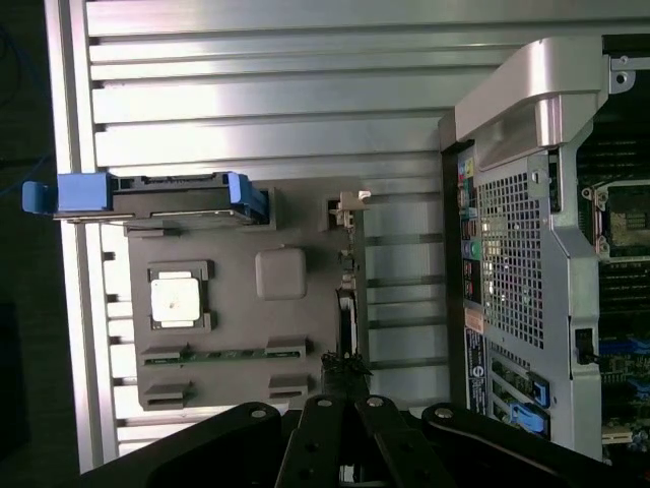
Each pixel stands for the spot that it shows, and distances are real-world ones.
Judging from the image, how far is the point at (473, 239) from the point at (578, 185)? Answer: 12.1 centimeters
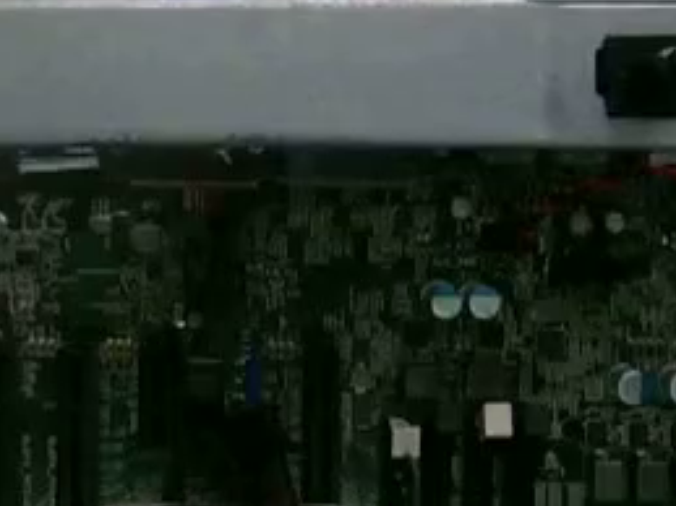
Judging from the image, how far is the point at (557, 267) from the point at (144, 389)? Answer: 10.8 centimeters
